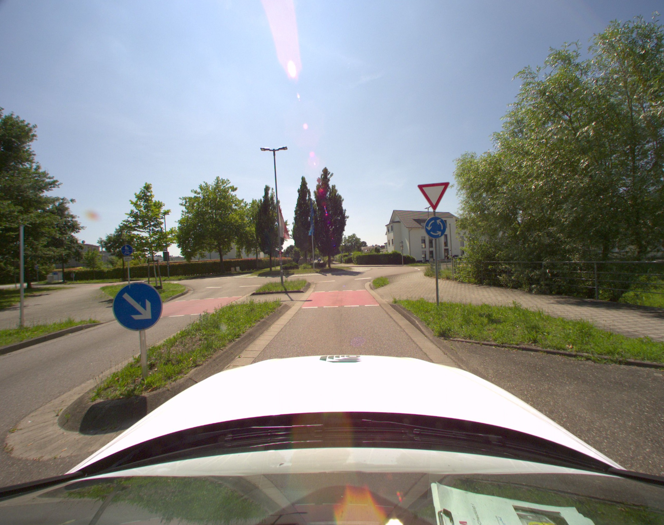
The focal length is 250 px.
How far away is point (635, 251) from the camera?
263 inches

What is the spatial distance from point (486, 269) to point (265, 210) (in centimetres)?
2390

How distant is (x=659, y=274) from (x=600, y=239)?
1.43 meters

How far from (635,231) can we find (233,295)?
1495cm

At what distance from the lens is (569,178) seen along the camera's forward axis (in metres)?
6.65

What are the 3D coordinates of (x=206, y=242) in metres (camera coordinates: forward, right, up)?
(39.80, -20.79, 2.90)

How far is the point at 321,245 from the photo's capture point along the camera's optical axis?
28.4 meters

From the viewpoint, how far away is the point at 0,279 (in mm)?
41391

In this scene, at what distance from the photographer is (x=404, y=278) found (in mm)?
16268

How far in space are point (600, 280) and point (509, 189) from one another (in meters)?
3.51

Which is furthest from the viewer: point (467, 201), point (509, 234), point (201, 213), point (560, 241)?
point (201, 213)

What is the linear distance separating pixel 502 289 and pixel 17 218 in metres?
22.6

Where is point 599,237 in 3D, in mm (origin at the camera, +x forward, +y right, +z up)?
(6685, 7075, 625)

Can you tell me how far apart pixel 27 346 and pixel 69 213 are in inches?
1237

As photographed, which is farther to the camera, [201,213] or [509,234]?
[201,213]

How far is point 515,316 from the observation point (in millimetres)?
5242

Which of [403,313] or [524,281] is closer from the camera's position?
[403,313]

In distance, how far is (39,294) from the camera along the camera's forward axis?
2060 centimetres

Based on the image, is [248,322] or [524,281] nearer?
[248,322]

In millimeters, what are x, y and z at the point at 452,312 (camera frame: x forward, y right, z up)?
(5943, 2781, -1206)

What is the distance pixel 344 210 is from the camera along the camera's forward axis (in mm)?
28221

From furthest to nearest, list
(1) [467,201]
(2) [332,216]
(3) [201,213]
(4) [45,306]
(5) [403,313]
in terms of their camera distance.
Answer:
(3) [201,213]
(2) [332,216]
(4) [45,306]
(1) [467,201]
(5) [403,313]

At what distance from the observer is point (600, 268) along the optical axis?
23.4ft
